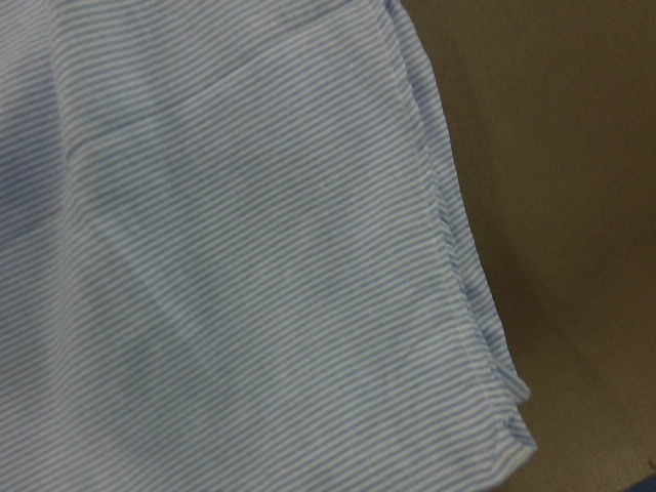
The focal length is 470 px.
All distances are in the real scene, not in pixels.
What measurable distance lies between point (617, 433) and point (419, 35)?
174mm

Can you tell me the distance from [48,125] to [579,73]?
21.0 centimetres

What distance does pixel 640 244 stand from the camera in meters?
0.184

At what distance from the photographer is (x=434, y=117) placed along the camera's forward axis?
0.183m

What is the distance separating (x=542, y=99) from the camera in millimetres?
187

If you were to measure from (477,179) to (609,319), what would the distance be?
0.075 m

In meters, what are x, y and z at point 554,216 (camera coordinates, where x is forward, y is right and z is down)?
(0.186, 0.088, -0.011)

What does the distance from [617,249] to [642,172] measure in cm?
3.1

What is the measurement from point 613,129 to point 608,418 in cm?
11.3

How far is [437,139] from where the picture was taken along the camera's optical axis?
18.2 cm

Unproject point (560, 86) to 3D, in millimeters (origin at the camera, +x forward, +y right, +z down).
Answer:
(187, 91, -62)

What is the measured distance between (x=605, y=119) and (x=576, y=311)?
0.076 meters

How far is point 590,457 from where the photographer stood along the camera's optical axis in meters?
0.184

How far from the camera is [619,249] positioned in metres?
0.184

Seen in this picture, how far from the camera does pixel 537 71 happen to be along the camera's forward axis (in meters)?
0.187

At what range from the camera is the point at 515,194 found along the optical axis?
0.615 ft

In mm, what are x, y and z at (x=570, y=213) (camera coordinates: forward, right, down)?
(186, 95, -12)

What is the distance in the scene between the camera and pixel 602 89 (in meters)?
0.186
